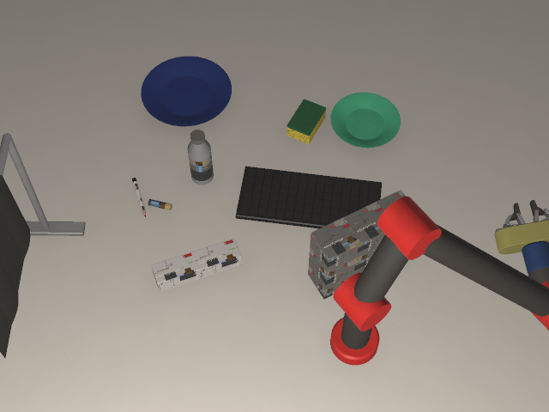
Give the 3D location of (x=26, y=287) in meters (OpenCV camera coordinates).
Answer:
(-0.504, 0.166, 1.769)

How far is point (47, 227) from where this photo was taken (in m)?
1.823

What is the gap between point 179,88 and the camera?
80.40 inches

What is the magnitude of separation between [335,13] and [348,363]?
3.058 ft

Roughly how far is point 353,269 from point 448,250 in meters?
0.307

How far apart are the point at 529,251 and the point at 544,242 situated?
0.106ft

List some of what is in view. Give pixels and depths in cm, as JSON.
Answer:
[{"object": "bottle", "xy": [200, 158], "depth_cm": 181.9}, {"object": "keyboard", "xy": [301, 197], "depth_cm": 186.5}]

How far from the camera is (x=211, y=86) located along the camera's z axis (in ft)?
6.710

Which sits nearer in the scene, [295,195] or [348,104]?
[295,195]

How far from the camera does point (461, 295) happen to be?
5.777 feet

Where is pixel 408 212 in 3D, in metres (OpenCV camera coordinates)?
(0.215, 0.010, 1.396)

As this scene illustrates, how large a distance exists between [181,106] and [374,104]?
44.6cm

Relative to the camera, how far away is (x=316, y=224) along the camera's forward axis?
6.015 feet

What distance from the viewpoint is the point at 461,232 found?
1.840 m

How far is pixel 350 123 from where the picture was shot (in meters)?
1.989

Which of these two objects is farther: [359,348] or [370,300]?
[359,348]

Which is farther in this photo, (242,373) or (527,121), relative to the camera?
(527,121)

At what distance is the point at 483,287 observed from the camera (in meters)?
1.770
